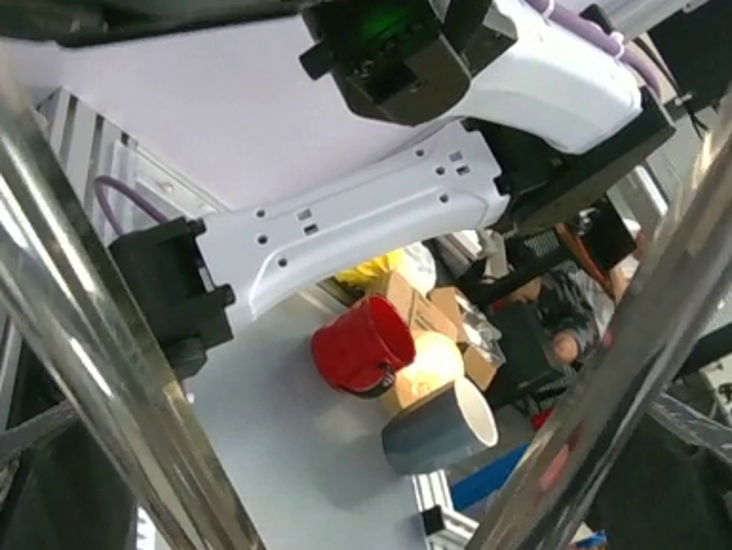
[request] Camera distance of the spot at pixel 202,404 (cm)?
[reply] roughly 62.1cm
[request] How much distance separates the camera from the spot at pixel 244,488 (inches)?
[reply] roughly 24.0in
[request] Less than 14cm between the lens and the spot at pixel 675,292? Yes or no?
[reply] yes
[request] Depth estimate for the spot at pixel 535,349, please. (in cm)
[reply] roughly 320.5cm
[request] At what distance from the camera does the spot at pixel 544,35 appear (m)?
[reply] roughly 0.345m
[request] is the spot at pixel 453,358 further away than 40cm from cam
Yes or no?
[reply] yes
